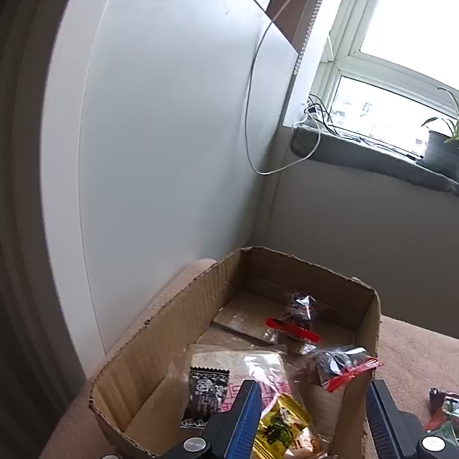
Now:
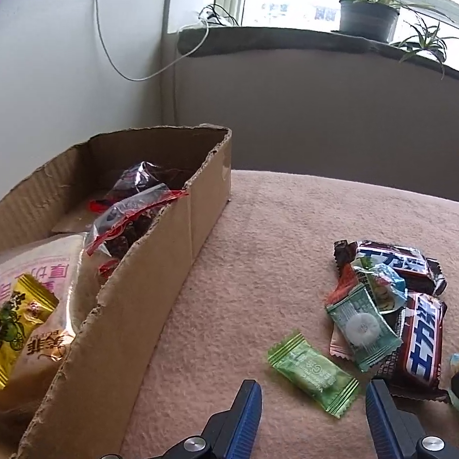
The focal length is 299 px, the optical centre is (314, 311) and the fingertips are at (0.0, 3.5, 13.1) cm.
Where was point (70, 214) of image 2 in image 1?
[227, 309]
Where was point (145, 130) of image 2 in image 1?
[305, 263]
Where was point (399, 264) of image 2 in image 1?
out of view
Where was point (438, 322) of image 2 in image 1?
out of view
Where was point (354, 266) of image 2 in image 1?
[443, 409]
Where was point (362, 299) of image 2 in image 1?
[449, 431]
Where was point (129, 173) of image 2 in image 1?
[301, 304]
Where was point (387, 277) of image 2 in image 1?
out of view
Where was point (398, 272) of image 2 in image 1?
out of view
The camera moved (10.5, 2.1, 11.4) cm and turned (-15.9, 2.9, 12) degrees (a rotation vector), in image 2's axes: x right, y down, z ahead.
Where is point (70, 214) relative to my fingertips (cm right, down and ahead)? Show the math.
Match in image 1: (227, 309)
Lens distortion: too large to triangulate
Estimated depth ≈ 19.6 cm
Right of the camera ≈ -22.5 cm
Down from the camera ≈ -8.9 cm
Offset = (right, down, depth) − fingertips = (-22.5, -8.9, 19.6) − (0.0, 3.5, 13.1) = (-22.5, -12.4, 6.5) cm
Is that point where the fingertips would close? no
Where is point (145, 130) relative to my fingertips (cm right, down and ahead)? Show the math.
Match in image 1: (305, 263)
Lens distortion: too large to triangulate
Estimated depth ≈ 19.7 cm
Right of the camera ≈ -14.9 cm
Down from the camera ≈ -16.0 cm
Offset = (right, down, depth) − fingertips = (-14.9, -16.0, 19.7) − (0.0, 3.5, 13.1) = (-14.9, -19.5, 6.6) cm
Is that point where the fingertips would close? no
